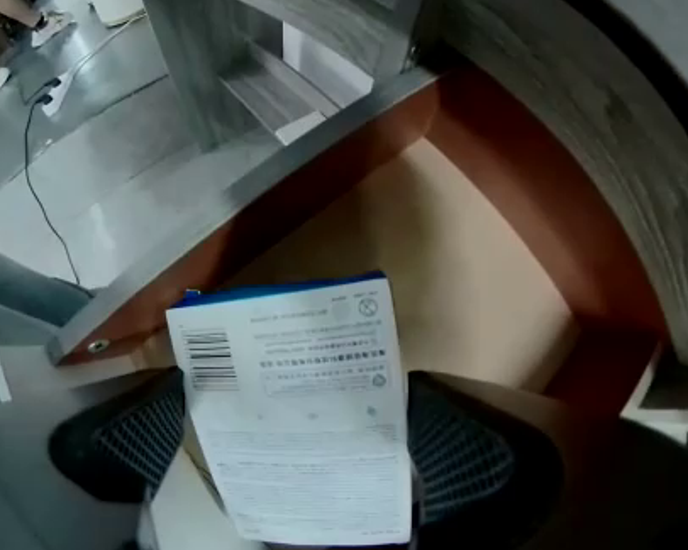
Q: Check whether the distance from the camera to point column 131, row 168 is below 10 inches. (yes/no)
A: no
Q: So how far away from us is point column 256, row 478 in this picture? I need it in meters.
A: Roughly 0.086 meters.
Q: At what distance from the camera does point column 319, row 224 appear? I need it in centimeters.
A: It's about 17.4 centimeters away.
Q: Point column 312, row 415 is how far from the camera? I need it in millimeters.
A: Looks like 83 millimeters.
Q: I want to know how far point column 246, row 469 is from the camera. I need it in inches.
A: Estimated at 3.4 inches.
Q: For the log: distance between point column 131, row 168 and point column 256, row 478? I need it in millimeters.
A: Looks like 977 millimeters.
